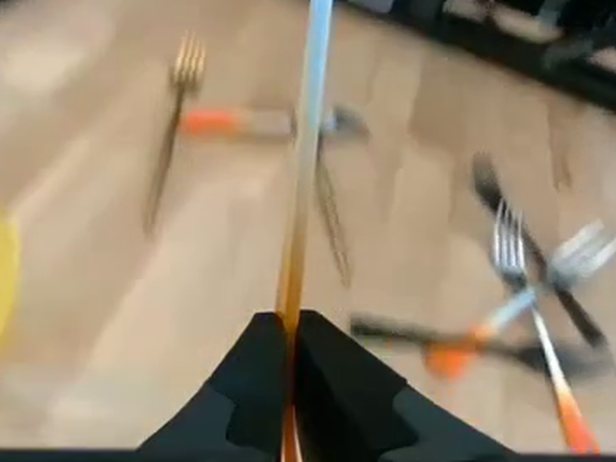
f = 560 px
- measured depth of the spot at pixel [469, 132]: 56 centimeters
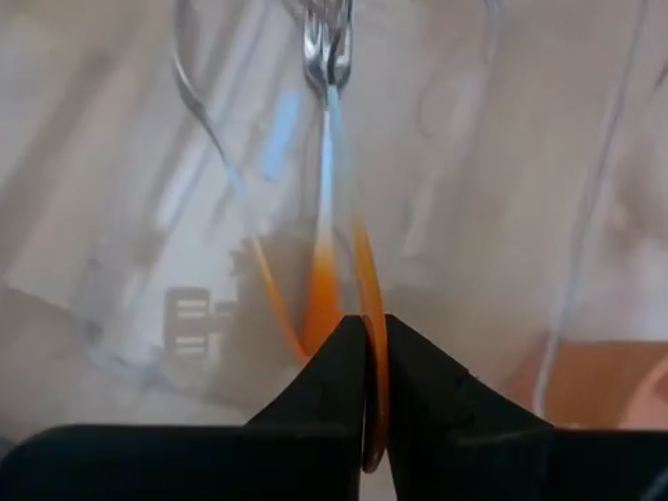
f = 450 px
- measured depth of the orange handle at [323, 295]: 20 centimeters
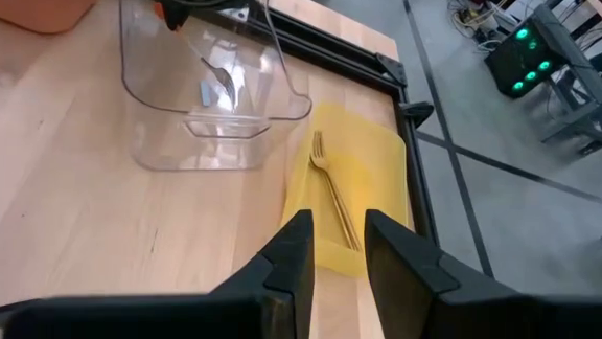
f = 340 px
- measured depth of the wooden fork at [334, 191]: 42 centimeters
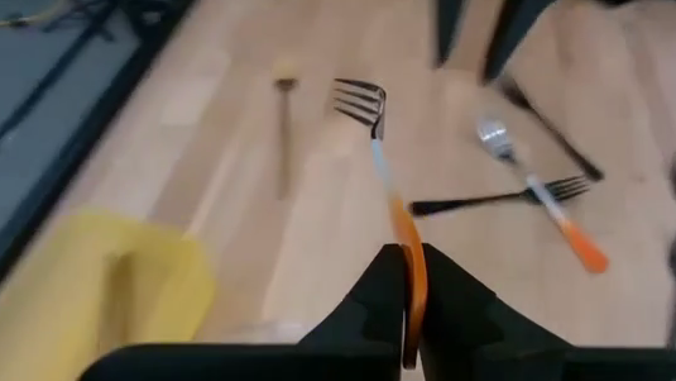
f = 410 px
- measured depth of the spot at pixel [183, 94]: 52 centimeters
